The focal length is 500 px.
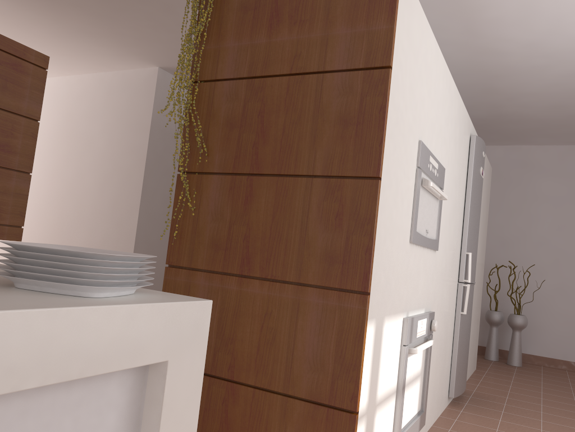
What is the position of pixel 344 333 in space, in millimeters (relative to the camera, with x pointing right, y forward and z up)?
(197, 1722, -407)

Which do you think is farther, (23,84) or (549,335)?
(549,335)

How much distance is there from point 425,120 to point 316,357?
1.21m

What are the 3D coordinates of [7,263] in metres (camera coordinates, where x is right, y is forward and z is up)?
(-0.43, 0.77, -0.07)

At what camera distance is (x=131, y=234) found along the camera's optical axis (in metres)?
4.52

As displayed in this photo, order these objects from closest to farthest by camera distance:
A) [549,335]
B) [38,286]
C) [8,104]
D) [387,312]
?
[38,286] < [387,312] < [8,104] < [549,335]

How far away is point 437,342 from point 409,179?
127 centimetres

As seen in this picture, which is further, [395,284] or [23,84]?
[23,84]

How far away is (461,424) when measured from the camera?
3.02 meters

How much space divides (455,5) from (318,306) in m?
2.19

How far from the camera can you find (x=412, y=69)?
6.66ft

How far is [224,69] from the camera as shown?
2098 millimetres

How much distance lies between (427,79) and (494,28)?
131 cm

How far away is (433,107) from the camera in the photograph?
7.95 ft

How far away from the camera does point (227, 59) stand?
82.6 inches

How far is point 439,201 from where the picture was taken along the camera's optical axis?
8.78ft

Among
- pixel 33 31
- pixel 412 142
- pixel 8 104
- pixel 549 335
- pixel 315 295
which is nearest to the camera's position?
pixel 315 295

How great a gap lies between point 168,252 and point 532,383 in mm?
3843

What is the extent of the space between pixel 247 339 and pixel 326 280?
1.29 feet

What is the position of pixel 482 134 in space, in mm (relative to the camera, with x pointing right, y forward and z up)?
(2198, 5625, 923)

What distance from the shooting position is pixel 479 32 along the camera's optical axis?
10.8ft

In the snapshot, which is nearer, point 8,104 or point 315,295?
point 315,295

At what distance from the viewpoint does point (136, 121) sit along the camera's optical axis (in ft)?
15.3
